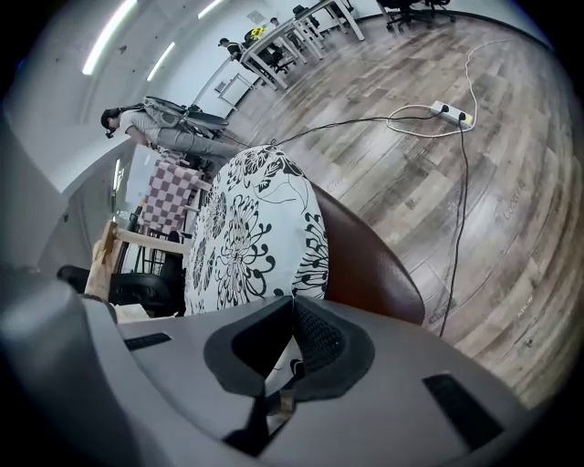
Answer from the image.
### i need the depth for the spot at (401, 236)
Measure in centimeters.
Somewhere near 41.1 cm.

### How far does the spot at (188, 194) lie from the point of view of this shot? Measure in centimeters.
Close to 100.0 cm.

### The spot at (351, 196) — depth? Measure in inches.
Estimated at 22.3 in.

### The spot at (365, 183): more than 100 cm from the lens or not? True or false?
false

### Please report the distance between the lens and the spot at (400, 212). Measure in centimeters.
The camera is 42.9 cm from the spot at (400, 212).

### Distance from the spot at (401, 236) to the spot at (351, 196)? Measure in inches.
It comes to 10.3 in.

